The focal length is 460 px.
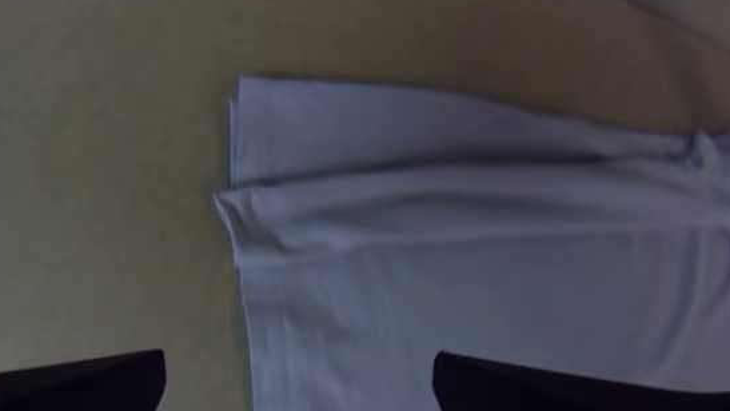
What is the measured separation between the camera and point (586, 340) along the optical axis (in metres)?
0.294

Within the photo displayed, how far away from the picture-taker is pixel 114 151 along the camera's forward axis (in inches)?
9.82

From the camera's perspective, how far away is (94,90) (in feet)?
0.855

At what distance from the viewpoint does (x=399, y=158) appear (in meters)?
0.300

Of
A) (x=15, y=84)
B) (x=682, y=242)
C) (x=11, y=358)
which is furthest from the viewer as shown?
(x=682, y=242)

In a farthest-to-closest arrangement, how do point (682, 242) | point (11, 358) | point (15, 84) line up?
1. point (682, 242)
2. point (15, 84)
3. point (11, 358)

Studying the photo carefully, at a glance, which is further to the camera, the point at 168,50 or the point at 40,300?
the point at 168,50

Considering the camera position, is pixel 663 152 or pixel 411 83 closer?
pixel 411 83

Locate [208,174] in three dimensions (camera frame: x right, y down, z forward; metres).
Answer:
(-0.091, -0.019, 0.262)

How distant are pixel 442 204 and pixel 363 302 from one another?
83 mm

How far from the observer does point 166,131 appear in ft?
0.867

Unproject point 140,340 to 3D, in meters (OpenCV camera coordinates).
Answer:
(-0.117, 0.071, 0.215)

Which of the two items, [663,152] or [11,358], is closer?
[11,358]

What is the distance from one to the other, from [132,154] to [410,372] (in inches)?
8.25

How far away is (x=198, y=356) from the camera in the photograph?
8.75 inches

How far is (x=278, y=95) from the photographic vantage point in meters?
0.294

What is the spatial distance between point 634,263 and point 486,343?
0.169m

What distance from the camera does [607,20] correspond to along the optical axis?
0.493 meters

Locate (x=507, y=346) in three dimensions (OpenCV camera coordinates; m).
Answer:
(0.093, 0.087, 0.275)

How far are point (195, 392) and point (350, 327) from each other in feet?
0.303

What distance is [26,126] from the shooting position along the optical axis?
238mm

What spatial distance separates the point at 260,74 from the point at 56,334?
20.9cm

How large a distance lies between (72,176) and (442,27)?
12.11 inches
